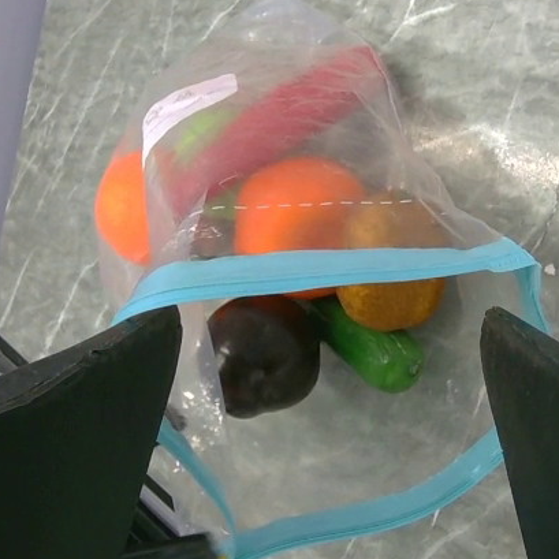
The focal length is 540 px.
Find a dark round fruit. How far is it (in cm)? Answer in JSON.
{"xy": [267, 338], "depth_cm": 25.6}
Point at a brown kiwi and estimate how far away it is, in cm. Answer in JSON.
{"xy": [397, 222], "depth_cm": 24.3}
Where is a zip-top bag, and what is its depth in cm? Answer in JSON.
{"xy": [269, 204], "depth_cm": 24.6}
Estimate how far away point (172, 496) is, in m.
0.40
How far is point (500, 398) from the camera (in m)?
0.13
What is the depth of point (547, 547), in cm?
9.9
